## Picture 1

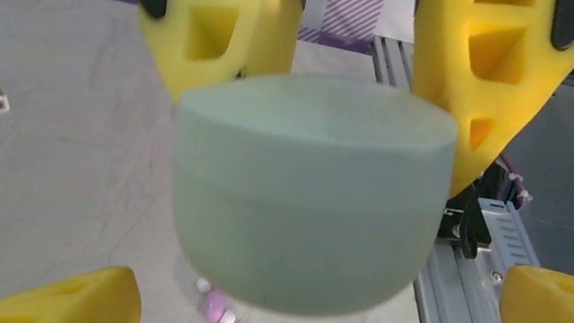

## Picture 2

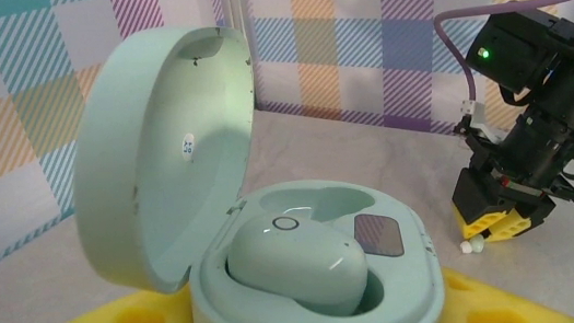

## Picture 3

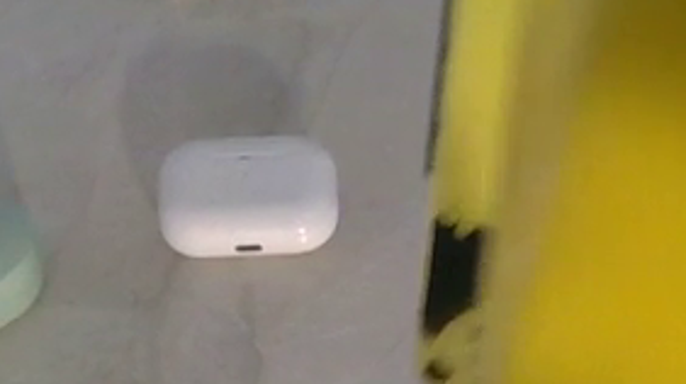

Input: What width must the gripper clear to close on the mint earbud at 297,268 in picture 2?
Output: Maybe 14 millimetres.
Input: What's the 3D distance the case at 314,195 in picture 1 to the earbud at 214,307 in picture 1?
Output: The distance is about 293 millimetres.
